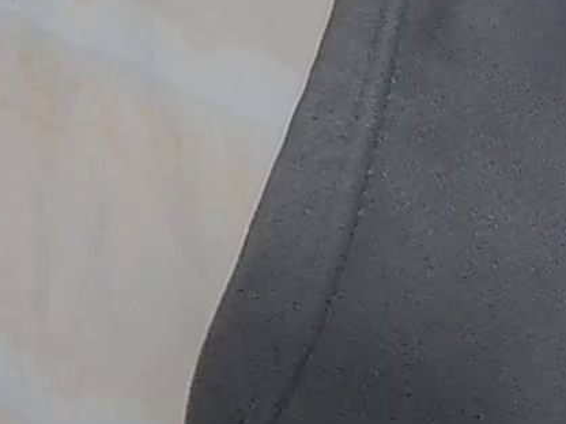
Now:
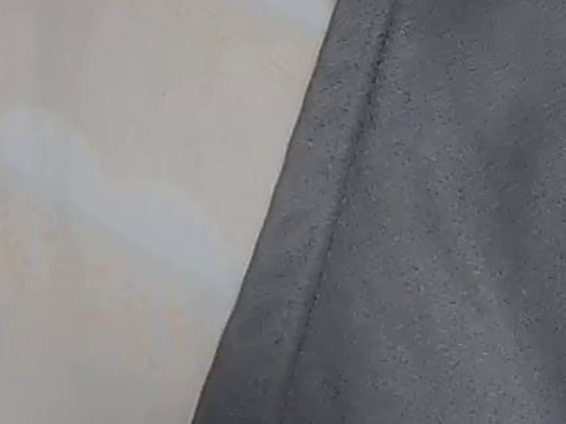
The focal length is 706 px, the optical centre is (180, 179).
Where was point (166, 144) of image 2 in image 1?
[248, 18]
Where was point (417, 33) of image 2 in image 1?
out of view
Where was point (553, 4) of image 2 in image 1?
out of view
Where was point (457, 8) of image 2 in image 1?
out of view
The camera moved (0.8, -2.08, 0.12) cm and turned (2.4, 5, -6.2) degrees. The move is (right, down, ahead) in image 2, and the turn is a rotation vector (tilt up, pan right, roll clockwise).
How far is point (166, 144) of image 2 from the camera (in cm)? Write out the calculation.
Same point in image 1: (248, 18)
Lens distortion: small
Without the rotation = (248, 18) rotated by (-2.4, -5, 6.2) degrees = (201, 54)
Shift in y = 54 - 144 = -90 px
Pixels from centre = 54 - 179 = -125 px
Depth = (focal length * move down - pixels from centre * move ahead) / shift = (706 * (-2.08) - (-125) * 0.12) / (-90) = (-1468.48 - (-15)) / (-90) = -1453.48 / (-90) = 16.1 cm
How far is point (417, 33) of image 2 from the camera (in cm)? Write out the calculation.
Same point in image 1: out of view, so can't triangulate
Estimated depth: about 18.3 cm
